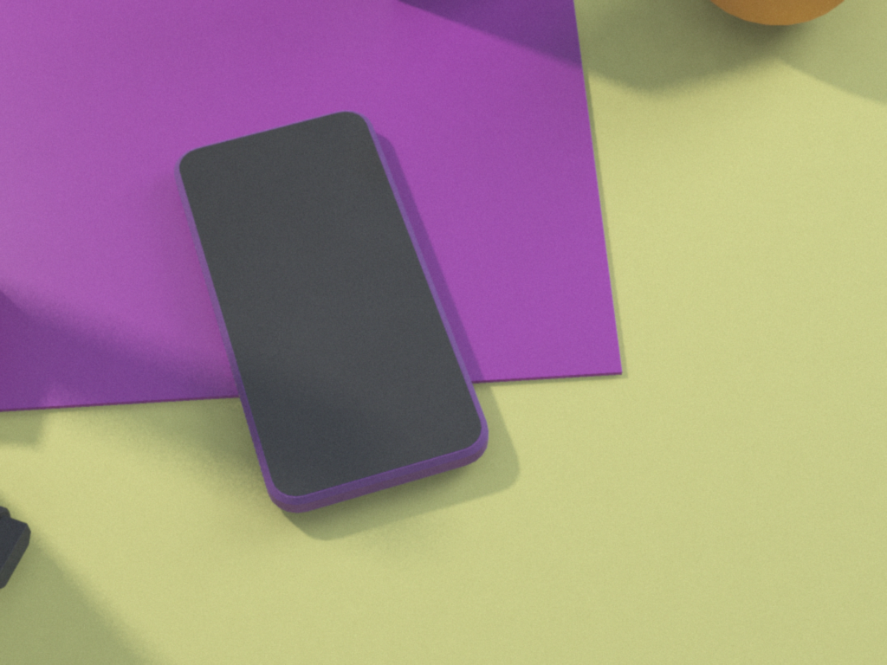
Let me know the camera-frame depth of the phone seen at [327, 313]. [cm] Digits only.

55.0

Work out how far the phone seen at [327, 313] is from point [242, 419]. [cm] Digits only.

4.2

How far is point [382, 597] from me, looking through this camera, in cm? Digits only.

50.7

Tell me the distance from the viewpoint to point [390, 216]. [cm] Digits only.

57.0

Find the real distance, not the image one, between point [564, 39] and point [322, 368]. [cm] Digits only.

16.1

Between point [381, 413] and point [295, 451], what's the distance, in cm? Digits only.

2.8

